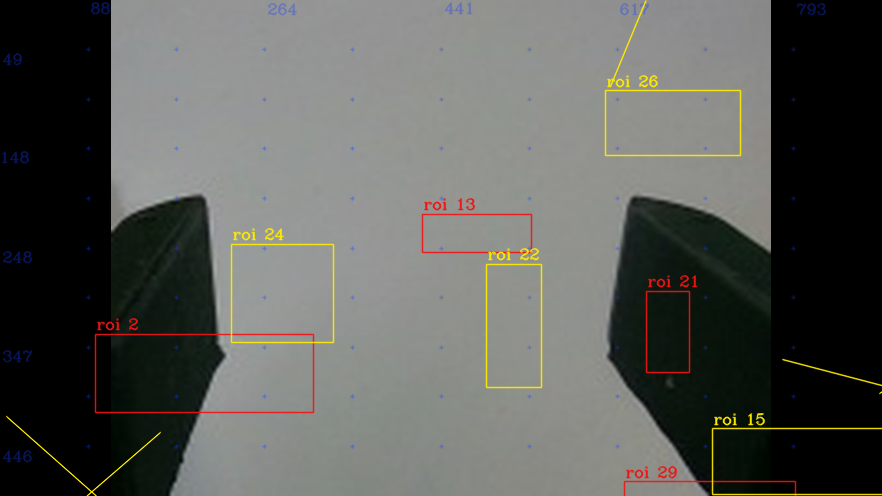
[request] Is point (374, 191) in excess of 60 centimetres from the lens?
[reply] No.
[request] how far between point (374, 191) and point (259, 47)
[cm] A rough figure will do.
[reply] Approximately 12 centimetres.
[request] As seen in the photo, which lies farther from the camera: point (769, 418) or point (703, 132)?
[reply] Point (703, 132).
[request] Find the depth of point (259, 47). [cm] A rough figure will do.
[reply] Approximately 37 centimetres.
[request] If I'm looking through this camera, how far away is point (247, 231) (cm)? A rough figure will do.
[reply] Approximately 28 centimetres.
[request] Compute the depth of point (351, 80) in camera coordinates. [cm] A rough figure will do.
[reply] Approximately 36 centimetres.
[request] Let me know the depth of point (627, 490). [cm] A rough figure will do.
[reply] Approximately 22 centimetres.
